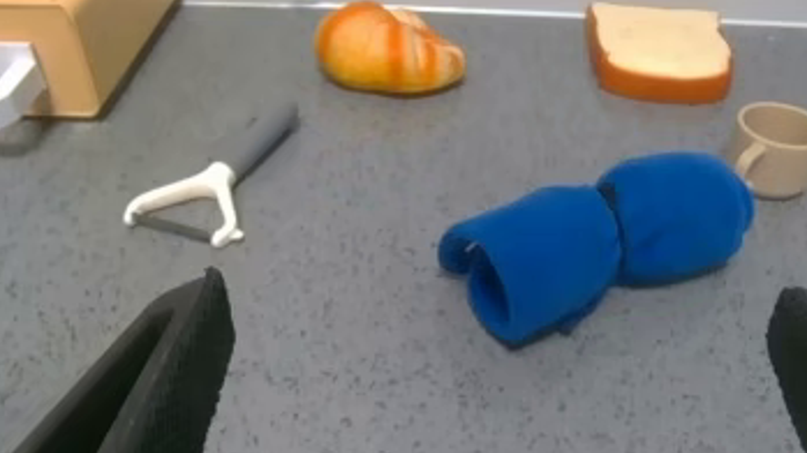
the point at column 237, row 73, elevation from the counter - 0.0 cm.
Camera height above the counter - 25.9 cm.
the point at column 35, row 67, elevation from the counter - 4.2 cm.
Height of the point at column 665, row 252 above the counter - 2.5 cm.
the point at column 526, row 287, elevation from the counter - 3.9 cm.
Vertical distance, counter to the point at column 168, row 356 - 18.6 cm.
